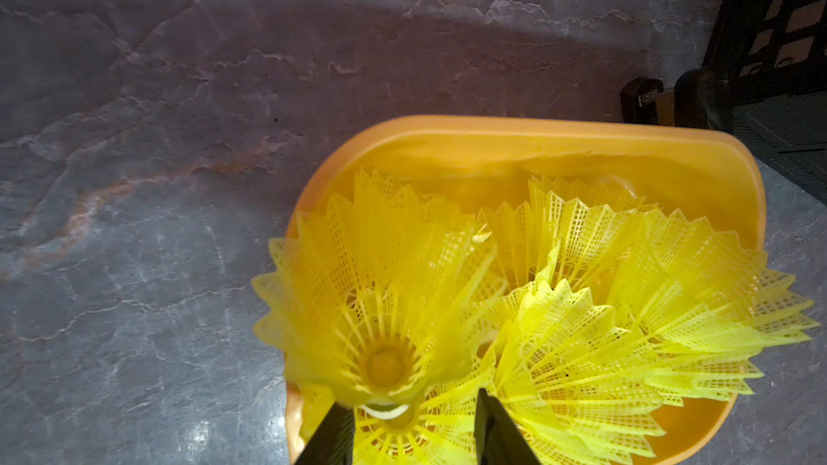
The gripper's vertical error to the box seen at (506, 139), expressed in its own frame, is 6.3 centimeters up.
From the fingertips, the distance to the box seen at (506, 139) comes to 9.3 centimeters.
